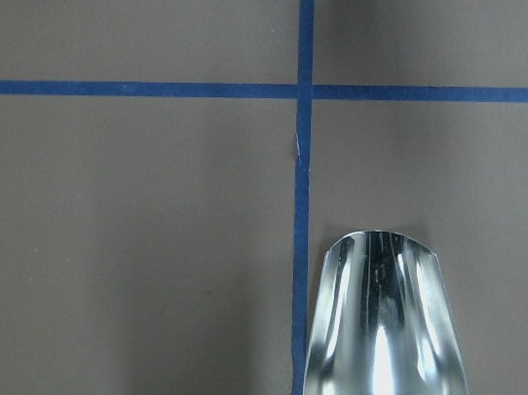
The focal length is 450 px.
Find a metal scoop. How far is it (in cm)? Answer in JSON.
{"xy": [386, 347], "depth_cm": 28.3}
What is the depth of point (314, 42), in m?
0.310
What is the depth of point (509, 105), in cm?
30.9
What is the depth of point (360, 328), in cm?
28.6
